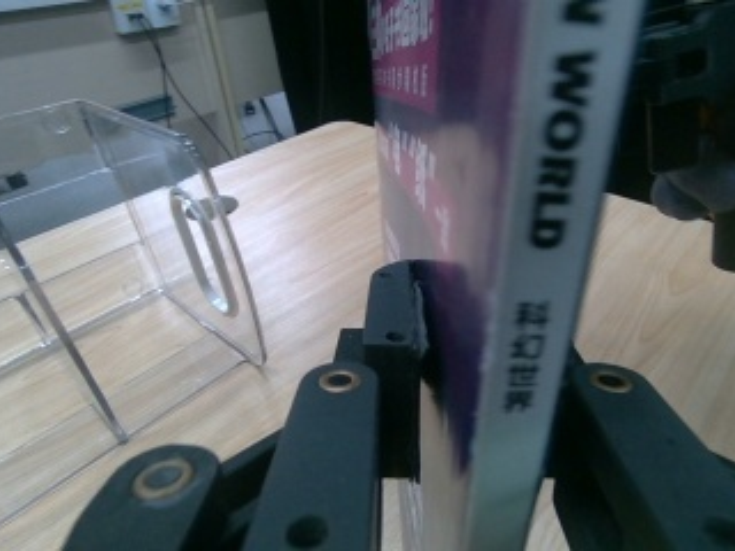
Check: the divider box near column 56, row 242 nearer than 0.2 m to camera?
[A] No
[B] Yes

[A]

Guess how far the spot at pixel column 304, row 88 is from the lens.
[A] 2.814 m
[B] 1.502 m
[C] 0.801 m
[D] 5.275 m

[B]

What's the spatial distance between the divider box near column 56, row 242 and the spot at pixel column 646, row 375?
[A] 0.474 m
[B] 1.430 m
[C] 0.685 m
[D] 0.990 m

[A]

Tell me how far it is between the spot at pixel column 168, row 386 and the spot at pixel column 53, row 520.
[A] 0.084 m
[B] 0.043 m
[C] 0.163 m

[A]

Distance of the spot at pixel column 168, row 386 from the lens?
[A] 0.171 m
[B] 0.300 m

[B]

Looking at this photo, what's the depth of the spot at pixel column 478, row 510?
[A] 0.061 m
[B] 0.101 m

[A]

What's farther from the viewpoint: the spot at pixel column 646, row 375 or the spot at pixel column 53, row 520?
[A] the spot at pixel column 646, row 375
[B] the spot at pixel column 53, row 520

[A]

